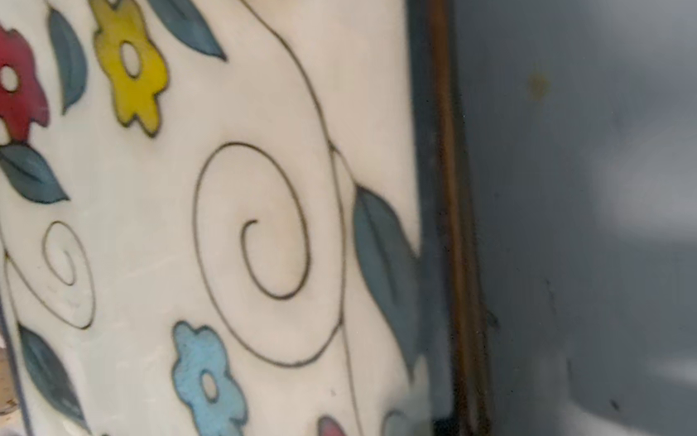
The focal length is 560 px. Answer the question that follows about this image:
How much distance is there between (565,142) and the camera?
3.63 inches

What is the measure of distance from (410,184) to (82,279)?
13.7 centimetres

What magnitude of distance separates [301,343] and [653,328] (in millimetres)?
68

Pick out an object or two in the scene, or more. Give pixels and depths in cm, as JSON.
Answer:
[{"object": "flowered plate", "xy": [191, 174], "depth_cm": 13.4}]

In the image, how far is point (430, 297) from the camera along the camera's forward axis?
0.091 m

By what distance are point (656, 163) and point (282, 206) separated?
0.069m

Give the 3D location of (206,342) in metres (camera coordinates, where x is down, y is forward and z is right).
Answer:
(0.028, 0.149, -0.033)

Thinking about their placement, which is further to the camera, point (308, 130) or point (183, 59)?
point (183, 59)

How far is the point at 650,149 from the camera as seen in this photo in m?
0.083

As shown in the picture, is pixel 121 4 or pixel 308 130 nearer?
pixel 308 130

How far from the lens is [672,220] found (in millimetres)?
83

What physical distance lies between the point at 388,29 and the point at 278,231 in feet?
0.160

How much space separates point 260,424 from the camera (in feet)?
0.459

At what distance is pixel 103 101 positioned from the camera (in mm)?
153

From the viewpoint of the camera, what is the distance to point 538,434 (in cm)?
11.4

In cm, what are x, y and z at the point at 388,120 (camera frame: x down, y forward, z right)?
(-1.5, 8.8, 0.7)

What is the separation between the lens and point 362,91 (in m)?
0.090

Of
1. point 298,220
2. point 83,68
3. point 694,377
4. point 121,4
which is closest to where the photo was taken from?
point 694,377
